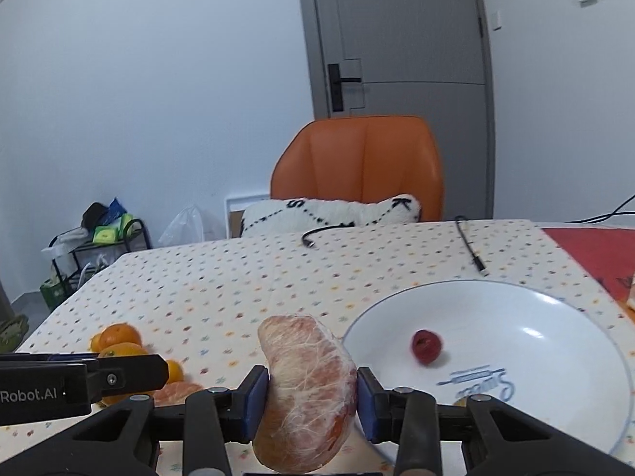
Between the small red fruit at pixel [426, 346] and the peeled grapefruit segment at pixel [309, 399], the more distant from the lens is the small red fruit.
